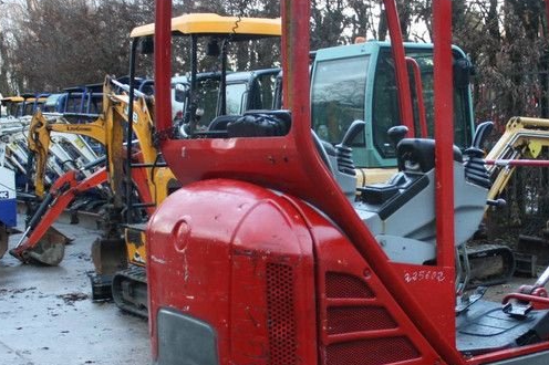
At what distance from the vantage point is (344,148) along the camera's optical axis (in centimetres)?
381

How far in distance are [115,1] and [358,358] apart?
22007mm

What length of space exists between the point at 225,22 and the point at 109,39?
665 inches

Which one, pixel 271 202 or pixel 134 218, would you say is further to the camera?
pixel 134 218

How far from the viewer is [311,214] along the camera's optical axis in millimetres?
3134

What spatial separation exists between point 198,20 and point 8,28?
32.9 m

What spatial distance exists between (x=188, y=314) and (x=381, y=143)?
4.58 m

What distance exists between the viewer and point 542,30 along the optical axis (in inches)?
447

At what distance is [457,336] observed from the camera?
12.8 feet

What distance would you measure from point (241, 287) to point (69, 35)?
23401 millimetres

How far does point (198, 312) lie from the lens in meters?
3.25

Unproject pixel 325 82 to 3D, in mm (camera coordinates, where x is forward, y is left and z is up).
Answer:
(8112, -483, 928)

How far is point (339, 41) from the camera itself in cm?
1215

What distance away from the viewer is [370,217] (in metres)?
3.37

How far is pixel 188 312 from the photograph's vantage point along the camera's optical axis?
3321 millimetres

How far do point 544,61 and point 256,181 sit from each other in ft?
27.5

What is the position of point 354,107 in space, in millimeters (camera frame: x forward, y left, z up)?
(7815, -724, 671)

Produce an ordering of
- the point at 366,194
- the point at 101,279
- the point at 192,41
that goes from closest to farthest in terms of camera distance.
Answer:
1. the point at 366,194
2. the point at 192,41
3. the point at 101,279

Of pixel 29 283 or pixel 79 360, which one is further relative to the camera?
pixel 29 283

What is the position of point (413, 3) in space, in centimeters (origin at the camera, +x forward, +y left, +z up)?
(798, -128, 164)

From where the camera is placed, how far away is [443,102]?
322 centimetres

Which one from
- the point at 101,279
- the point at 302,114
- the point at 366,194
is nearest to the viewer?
the point at 302,114

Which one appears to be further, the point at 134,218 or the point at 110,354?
the point at 134,218
